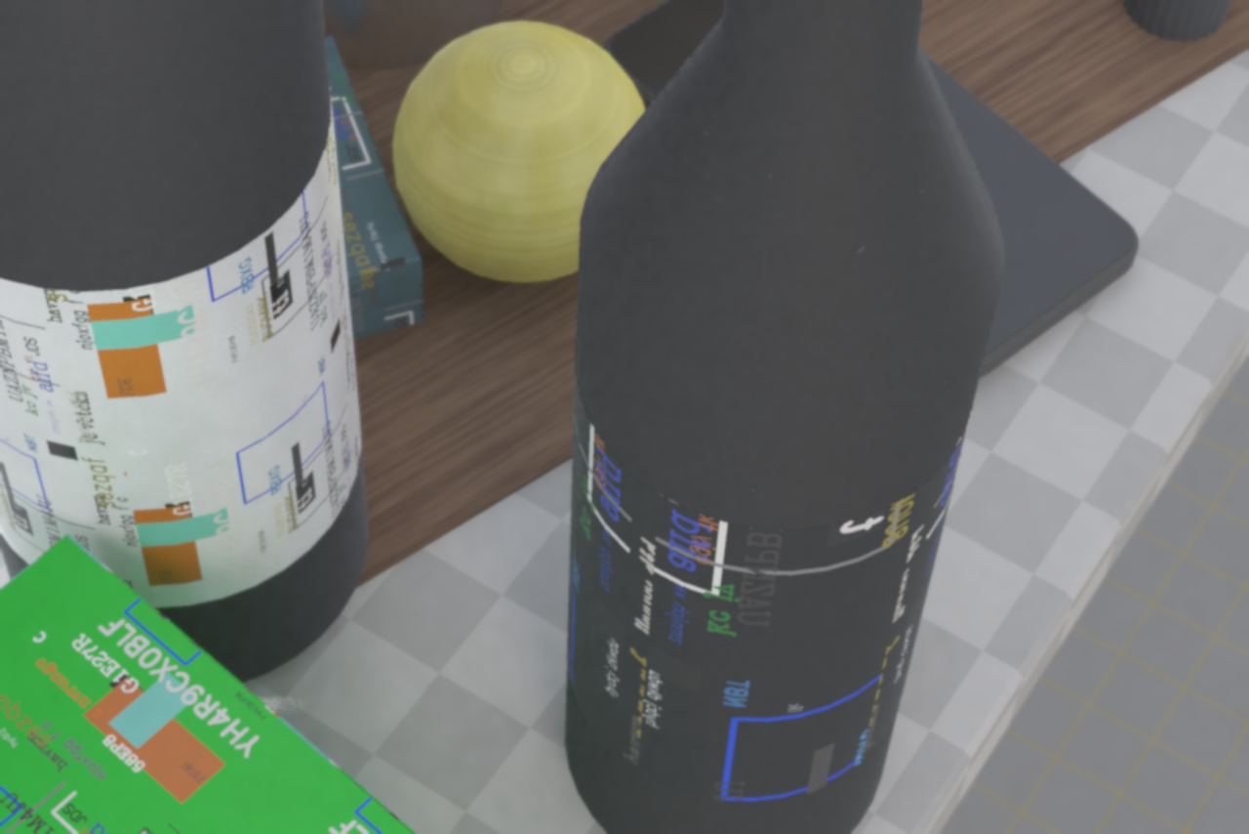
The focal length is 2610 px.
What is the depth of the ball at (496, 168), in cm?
65.8
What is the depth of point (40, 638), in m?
0.536
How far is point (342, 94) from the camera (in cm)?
69.0
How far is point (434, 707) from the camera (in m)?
0.619
